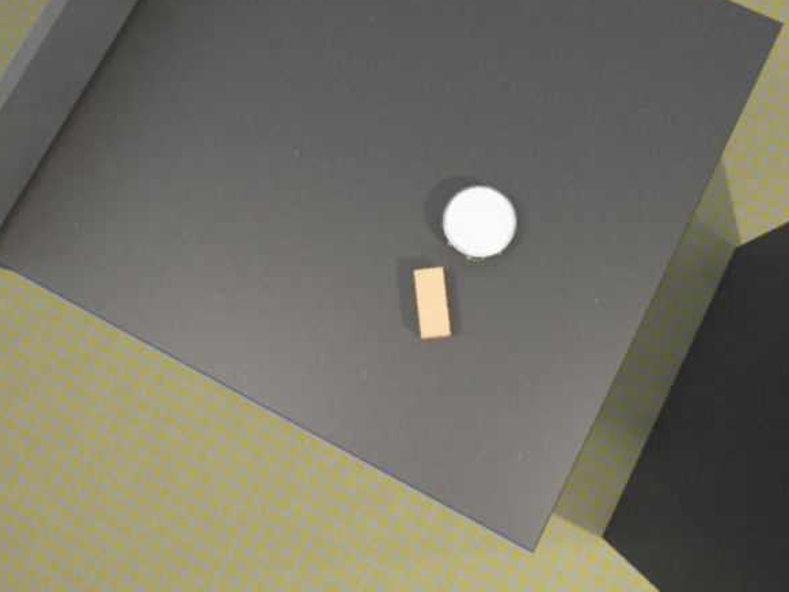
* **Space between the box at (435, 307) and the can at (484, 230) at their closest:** 3 cm
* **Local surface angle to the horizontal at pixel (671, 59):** 0 degrees
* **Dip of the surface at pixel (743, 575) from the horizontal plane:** 90 degrees
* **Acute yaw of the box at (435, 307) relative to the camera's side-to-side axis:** 84 degrees
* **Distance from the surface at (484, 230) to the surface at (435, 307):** 11 cm
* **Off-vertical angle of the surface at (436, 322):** 90 degrees
